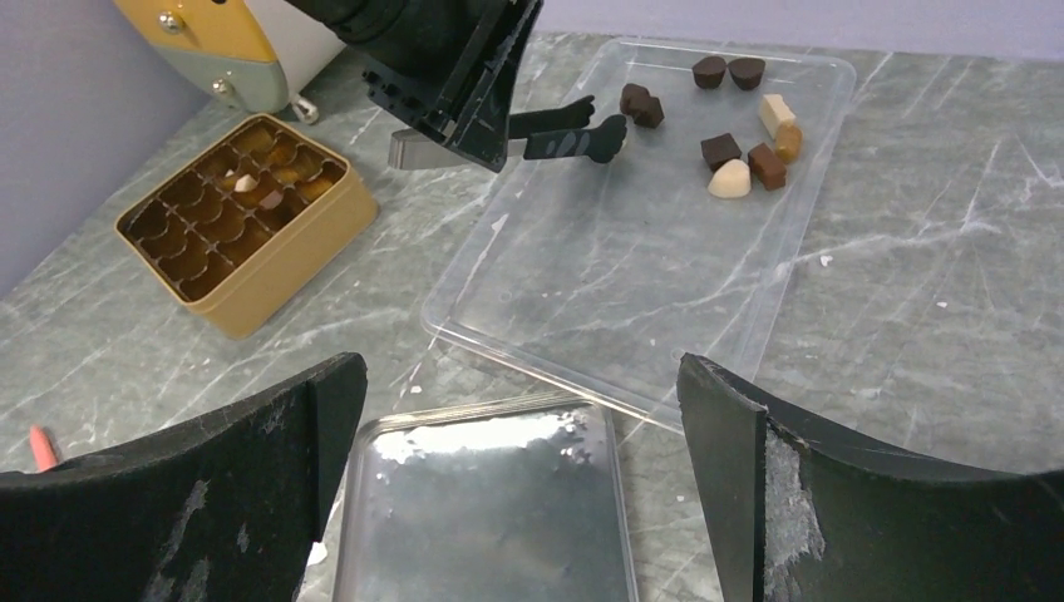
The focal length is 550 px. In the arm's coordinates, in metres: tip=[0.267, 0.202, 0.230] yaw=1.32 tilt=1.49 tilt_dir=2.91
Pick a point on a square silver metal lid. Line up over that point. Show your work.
Square silver metal lid: at (491, 514)
Where the gripper would land: (617, 538)
Offset right in the picture ≈ -0.079 m
Offset up in the picture ≈ 0.017 m
Picture right, in the arm's axes = (cos(yaw), sin(yaw)) = (cos(1.32), sin(1.32)) = (0.248, 0.969)
Picture up, in the arm's axes = (-sin(yaw), cos(yaw)) = (-0.969, 0.248)
Move = offset right × picture right + offset up × picture up = -0.079 × (0.248, 0.969) + 0.017 × (-0.969, 0.248) = (-0.036, -0.072) m
Goal = tip + move = (0.267, 0.202) + (-0.036, -0.072) = (0.231, 0.130) m
Length of the move = √((-0.036)² + (-0.072)²) = 0.080 m
Lined up before the move (within 0.02 m)? 0.080 ≥ 0.02, so no
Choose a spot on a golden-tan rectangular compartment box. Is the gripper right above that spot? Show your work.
Golden-tan rectangular compartment box: at (276, 270)
Where the gripper would land: (617, 538)
Offset right in the picture ≈ -0.269 m
Offset up in the picture ≈ 0.216 m
Picture right, in the arm's axes = (cos(yaw), sin(yaw)) = (cos(1.32), sin(1.32)) = (0.248, 0.969)
Picture up, in the arm's axes = (-sin(yaw), cos(yaw)) = (-0.969, 0.248)
Move = offset right × picture right + offset up × picture up = -0.269 × (0.248, 0.969) + 0.216 × (-0.969, 0.248) = (-0.276, -0.207) m
Goal = tip + move = (0.267, 0.202) + (-0.276, -0.207) = (-0.009, -0.005) m
Length of the move = √((-0.276)² + (-0.207)²) = 0.345 m
Lined up (within 0.02 m)? 0.345 ≥ 0.02, so no
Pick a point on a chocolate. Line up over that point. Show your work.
Chocolate: at (719, 152)
Where the gripper would land: (617, 538)
Offset right in the picture ≈ 0.109 m
Offset up in the picture ≈ 0.290 m
Picture right, in the arm's axes = (cos(yaw), sin(yaw)) = (cos(1.32), sin(1.32)) = (0.248, 0.969)
Picture up, in the arm's axes = (-sin(yaw), cos(yaw)) = (-0.969, 0.248)
Move = offset right × picture right + offset up × picture up = 0.109 × (0.248, 0.969) + 0.290 × (-0.969, 0.248) = (-0.254, 0.178) m
Goal = tip + move = (0.267, 0.202) + (-0.254, 0.178) = (0.013, 0.380) m
Length of the move = √((-0.254)² + 0.178²) = 0.310 m
Lined up before the move (within 0.02 m)? 0.310 ≥ 0.02, so no
